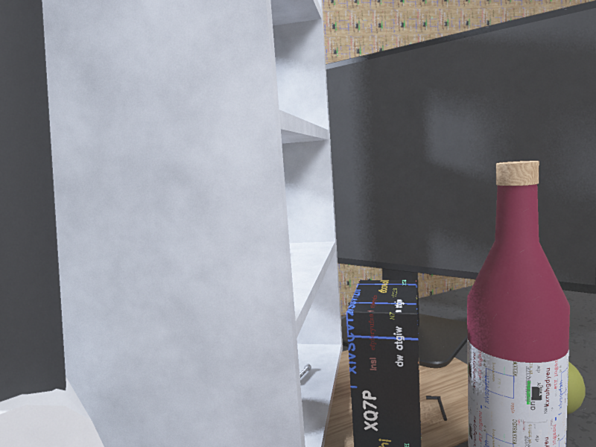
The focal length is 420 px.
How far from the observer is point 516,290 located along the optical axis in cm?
32.2

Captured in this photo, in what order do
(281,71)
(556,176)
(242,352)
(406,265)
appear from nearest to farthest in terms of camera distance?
(242,352), (556,176), (281,71), (406,265)

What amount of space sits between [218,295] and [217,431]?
0.400 feet

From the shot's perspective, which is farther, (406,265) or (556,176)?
(406,265)

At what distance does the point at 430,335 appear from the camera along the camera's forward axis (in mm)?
691

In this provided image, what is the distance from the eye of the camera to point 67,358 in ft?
1.23

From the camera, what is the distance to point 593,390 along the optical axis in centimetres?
52.9

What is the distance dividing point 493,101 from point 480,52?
0.07m

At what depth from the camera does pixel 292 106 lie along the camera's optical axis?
62.7cm

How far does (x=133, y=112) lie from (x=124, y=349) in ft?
0.65

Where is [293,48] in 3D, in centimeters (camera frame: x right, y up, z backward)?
(-0.7, 25.7, -61.2)

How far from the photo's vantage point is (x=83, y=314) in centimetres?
36.3

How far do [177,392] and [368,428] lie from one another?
176 mm

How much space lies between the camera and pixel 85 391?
0.38 metres

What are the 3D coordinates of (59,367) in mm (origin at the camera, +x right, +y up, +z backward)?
(-150, -91, -264)

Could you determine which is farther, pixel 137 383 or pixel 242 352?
pixel 137 383

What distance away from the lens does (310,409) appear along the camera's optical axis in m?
0.51
